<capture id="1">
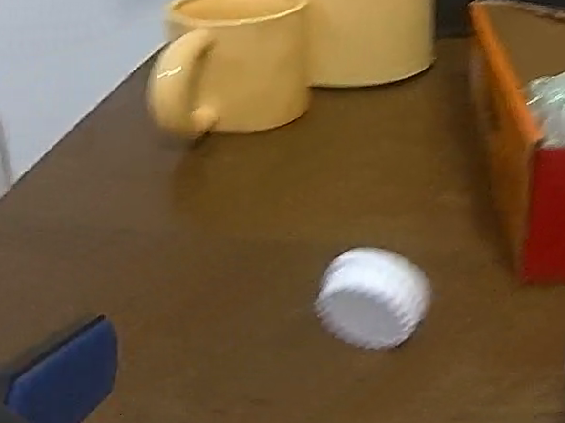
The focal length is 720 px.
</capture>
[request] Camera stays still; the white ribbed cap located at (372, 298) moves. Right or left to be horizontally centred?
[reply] left
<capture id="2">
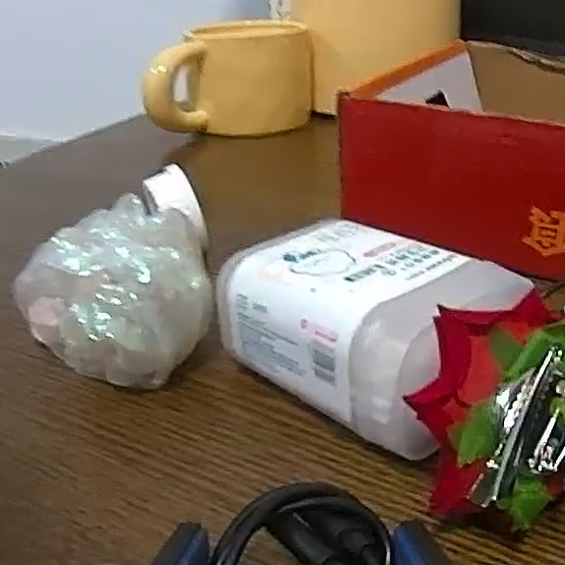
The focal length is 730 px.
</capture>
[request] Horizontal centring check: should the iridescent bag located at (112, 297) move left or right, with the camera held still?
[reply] right
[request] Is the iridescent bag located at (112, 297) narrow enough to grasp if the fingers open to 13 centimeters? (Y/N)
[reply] Y
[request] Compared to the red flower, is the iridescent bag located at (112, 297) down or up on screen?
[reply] up
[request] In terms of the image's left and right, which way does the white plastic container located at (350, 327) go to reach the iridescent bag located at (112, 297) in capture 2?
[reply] left
